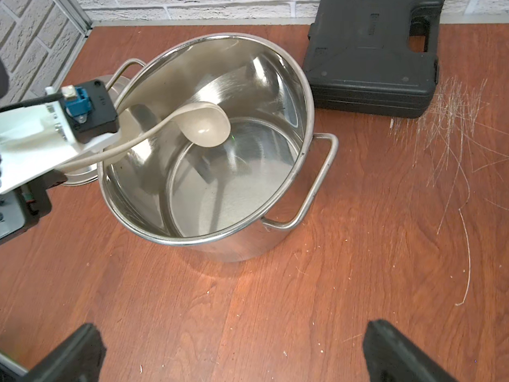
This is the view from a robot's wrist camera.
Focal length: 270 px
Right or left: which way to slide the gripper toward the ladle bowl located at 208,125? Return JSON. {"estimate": "left"}
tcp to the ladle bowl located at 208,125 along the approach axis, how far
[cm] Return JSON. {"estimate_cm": 39.1}
